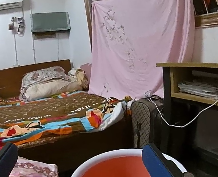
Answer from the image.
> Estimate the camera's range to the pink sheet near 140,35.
around 47.9 inches
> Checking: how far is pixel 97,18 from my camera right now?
around 69.3 inches
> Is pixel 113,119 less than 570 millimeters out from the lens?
no
